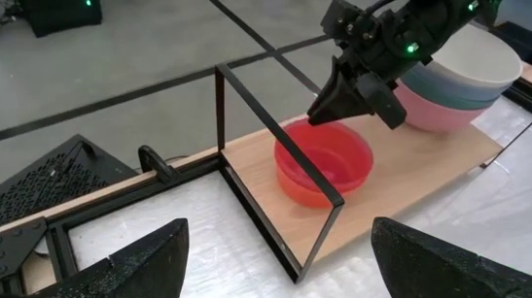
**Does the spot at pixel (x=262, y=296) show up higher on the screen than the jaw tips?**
No.

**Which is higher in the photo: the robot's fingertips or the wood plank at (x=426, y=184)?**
The wood plank at (x=426, y=184) is higher in the photo.

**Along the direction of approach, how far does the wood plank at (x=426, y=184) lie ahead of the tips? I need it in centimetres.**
Depth-wise, along the approach, the wood plank at (x=426, y=184) lies in front of the fingers by 31.3cm.

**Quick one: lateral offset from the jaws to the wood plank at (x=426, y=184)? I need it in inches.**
The lateral move that lines the hand up with the wood plank at (x=426, y=184) is 9.1in to the right.

